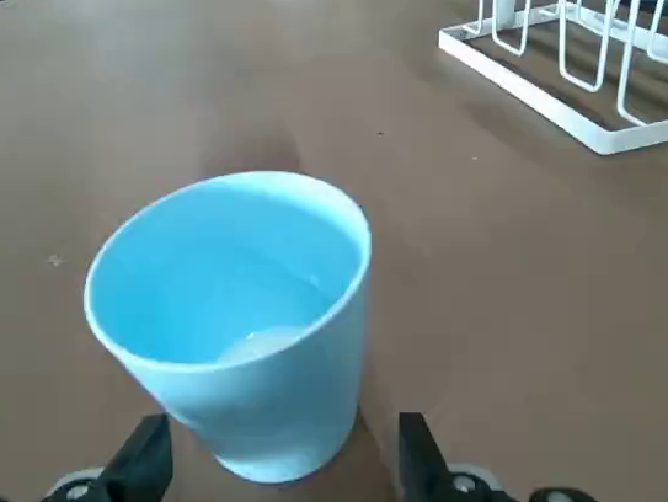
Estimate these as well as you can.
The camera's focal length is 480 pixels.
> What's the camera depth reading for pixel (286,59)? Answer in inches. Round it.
18 inches
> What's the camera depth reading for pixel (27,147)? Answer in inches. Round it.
15 inches
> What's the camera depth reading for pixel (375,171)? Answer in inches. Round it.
12 inches
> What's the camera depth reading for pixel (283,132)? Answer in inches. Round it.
14 inches
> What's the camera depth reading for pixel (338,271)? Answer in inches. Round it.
6 inches
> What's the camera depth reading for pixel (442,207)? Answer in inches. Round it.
10 inches
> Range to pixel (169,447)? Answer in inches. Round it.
6 inches
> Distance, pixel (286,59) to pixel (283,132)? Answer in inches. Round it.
6 inches
